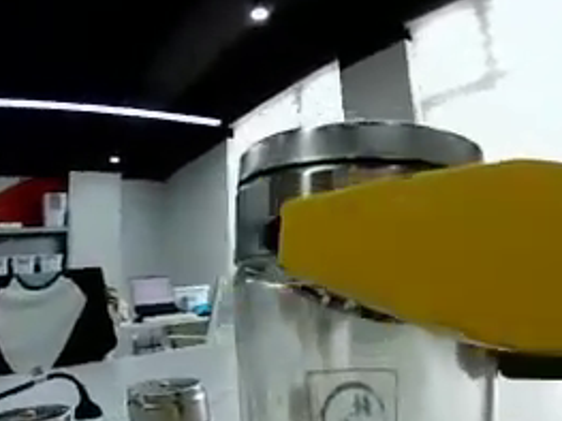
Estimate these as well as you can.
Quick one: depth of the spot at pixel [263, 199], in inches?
3.1in, roughly.

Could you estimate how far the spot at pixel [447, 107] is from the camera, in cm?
Close to 263.2cm.

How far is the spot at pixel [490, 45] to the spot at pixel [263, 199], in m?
Looks like 2.826m.

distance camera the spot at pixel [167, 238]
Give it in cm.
About 557.7cm from the camera.

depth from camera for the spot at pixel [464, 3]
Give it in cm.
Roughly 257.0cm.

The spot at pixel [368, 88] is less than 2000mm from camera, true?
no

